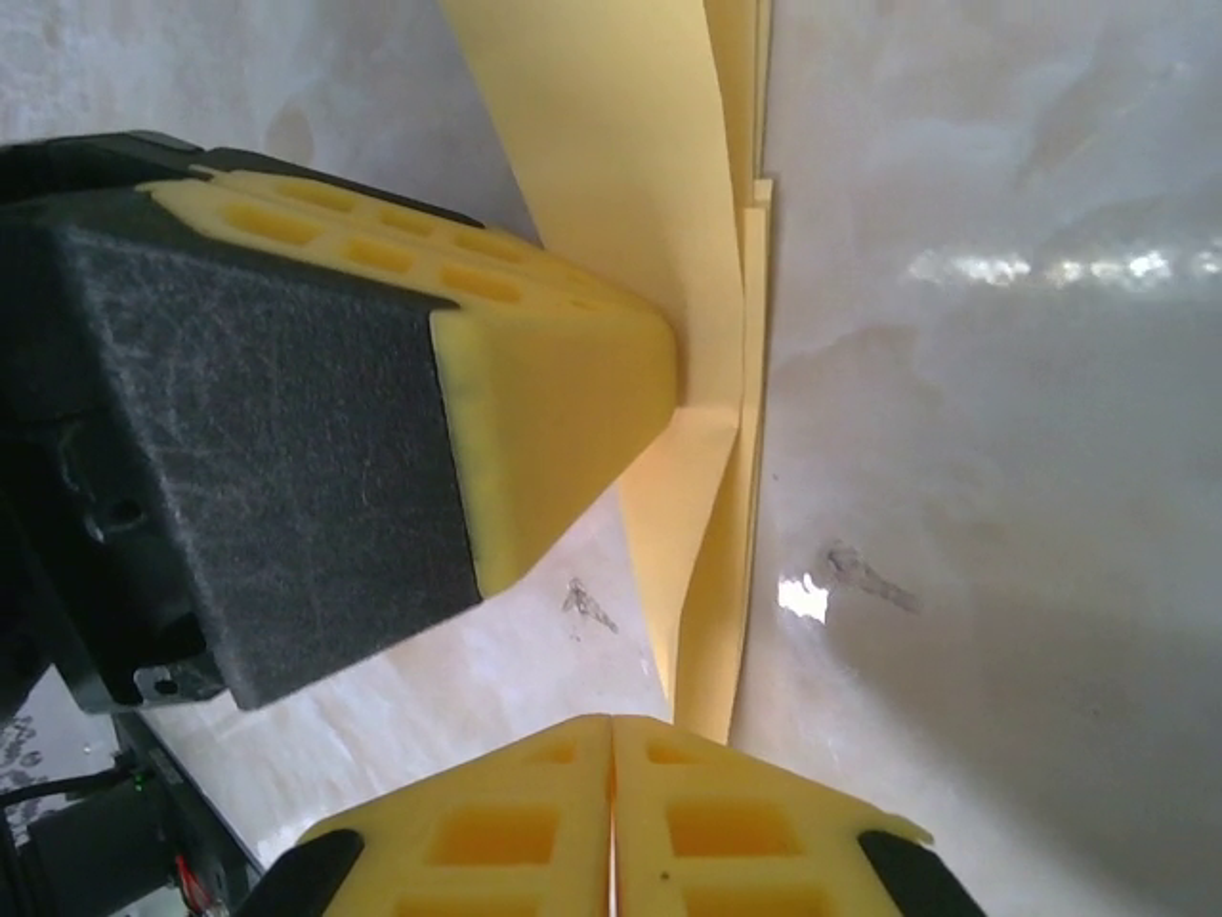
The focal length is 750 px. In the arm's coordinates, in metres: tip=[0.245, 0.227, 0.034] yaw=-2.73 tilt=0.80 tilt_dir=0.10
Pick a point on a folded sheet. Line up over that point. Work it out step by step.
Folded sheet: at (631, 191)
Where the gripper would land: (738, 674)
Offset right in the picture ~ -0.019 m
Offset up in the picture ~ 0.069 m
Picture right, in the arm's axes = (cos(yaw), sin(yaw)) = (cos(-2.73), sin(-2.73)) = (-0.916, -0.400)
Picture up, in the arm's axes = (-sin(yaw), cos(yaw)) = (0.400, -0.916)
Move = offset right * picture right + offset up * picture up = -0.019 * (-0.916, -0.400) + 0.069 * (0.400, -0.916) = (0.045, -0.056) m
New position = tip + move = (0.245, 0.227) + (0.045, -0.056) = (0.290, 0.171) m
Distance to move = sqrt(0.045**2 + (-0.056)**2) = 0.072 m
Lined up before the move (within 0.02 m)? 0.072 >= 0.02, so no
